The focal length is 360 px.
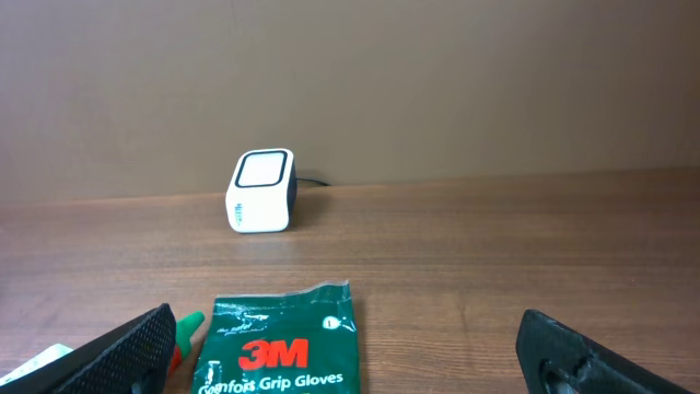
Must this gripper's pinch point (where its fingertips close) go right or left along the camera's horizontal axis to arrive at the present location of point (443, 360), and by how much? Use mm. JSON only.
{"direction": "right", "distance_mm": 81}

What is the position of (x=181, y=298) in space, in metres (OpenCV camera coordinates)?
(-0.188, 0.116, 0.400)

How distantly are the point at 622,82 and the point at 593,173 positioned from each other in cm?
14.6

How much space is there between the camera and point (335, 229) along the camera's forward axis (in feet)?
1.665

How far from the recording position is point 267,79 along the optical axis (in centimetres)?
57.5

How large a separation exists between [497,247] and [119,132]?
65.3 centimetres

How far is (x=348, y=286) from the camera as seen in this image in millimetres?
361

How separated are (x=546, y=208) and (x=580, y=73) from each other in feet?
0.711

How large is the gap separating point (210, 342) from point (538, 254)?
363mm

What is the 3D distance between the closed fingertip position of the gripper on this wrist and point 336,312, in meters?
0.252

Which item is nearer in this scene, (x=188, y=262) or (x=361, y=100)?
(x=188, y=262)

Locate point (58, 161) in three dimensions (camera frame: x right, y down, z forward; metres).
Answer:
(-0.552, -0.065, 0.672)

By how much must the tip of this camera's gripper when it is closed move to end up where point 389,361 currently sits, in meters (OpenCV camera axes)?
(0.037, 0.105, 0.203)

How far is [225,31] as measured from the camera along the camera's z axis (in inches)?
21.51

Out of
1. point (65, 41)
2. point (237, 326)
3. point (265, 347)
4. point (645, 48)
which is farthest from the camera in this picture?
point (65, 41)

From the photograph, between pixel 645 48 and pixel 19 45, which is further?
pixel 19 45

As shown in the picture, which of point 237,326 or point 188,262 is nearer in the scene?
point 237,326

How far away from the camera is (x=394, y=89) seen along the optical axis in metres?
0.566

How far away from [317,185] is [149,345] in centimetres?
57.2

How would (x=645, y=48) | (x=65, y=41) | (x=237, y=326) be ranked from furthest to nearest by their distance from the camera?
(x=65, y=41) > (x=645, y=48) > (x=237, y=326)

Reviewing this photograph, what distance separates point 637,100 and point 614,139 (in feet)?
0.213

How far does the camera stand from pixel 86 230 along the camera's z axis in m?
0.580

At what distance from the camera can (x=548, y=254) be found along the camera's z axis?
409 mm

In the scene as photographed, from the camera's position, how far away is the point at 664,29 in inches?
19.58

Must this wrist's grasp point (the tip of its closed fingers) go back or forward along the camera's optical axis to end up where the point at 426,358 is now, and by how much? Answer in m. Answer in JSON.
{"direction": "forward", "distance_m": 0.204}

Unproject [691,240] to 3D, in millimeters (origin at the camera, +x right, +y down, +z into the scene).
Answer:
(399, 52, 407)

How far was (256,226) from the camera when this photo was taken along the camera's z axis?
0.510 metres
